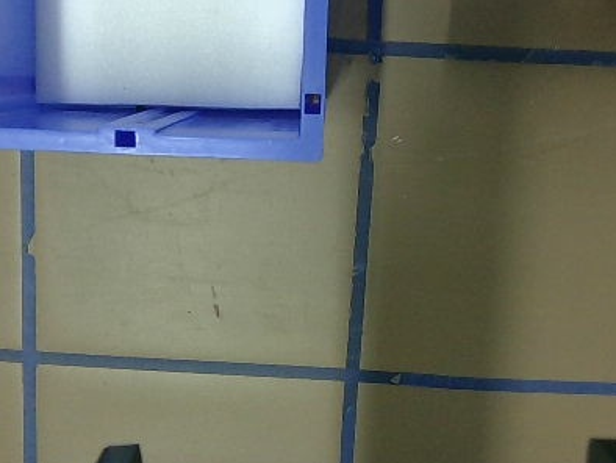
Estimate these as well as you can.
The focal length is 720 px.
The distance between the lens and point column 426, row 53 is 0.483 m.
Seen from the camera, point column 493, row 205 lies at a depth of 0.505 m.
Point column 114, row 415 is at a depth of 0.547 m.
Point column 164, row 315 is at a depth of 0.529 m.
